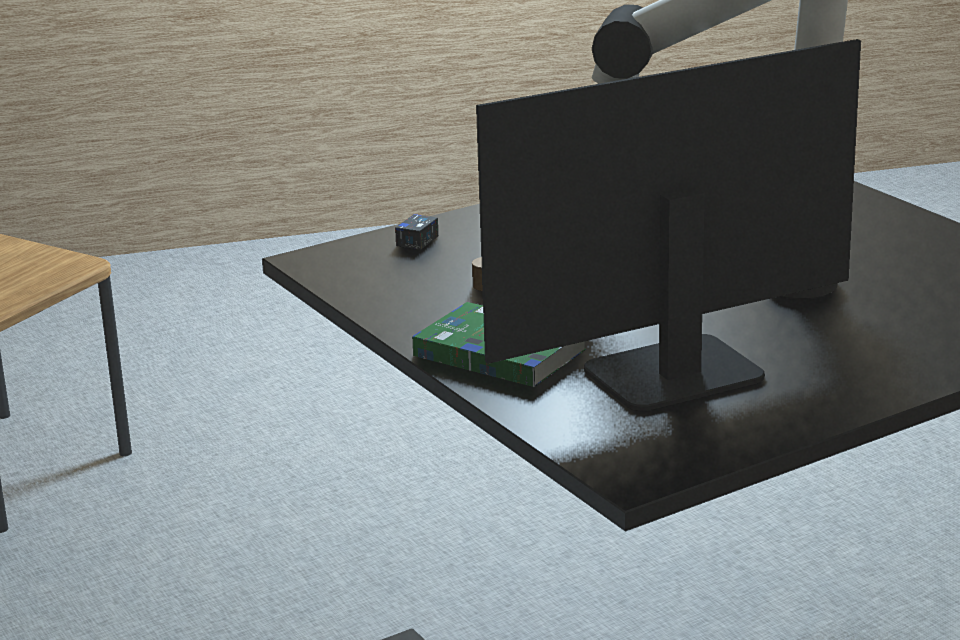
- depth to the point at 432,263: 3.06 meters
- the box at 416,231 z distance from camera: 3.10 meters
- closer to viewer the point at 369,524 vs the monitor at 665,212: the monitor at 665,212
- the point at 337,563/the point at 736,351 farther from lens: the point at 337,563
